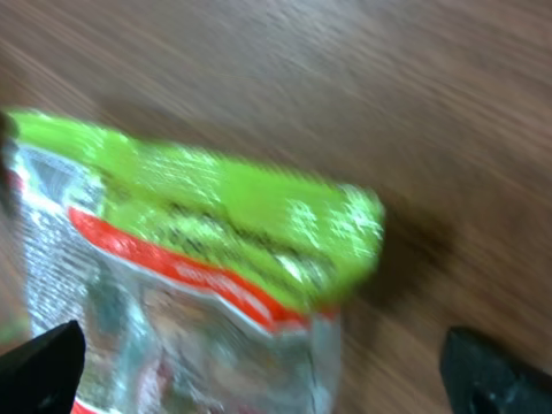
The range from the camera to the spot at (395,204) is 9.7 cm.
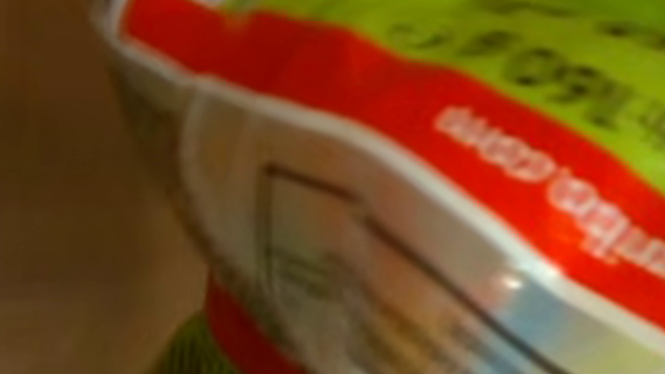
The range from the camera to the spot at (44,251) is 19.5 cm.
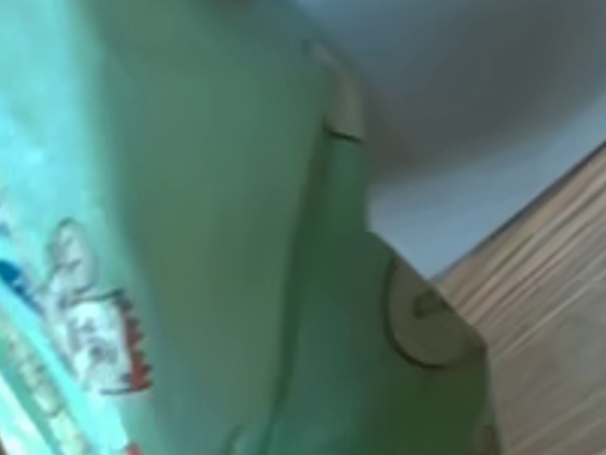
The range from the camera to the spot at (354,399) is 6.8 cm.
